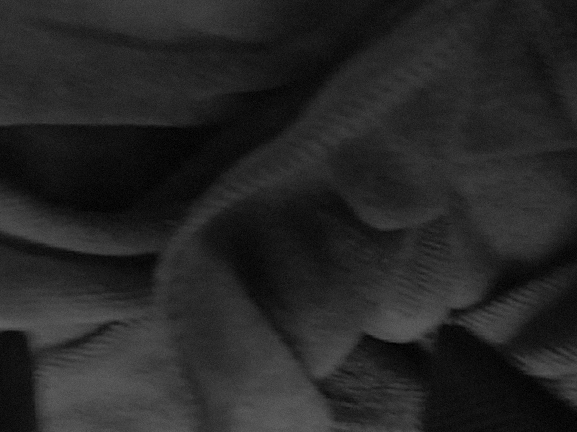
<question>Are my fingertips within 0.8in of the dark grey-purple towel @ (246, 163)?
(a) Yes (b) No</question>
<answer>(b) No</answer>
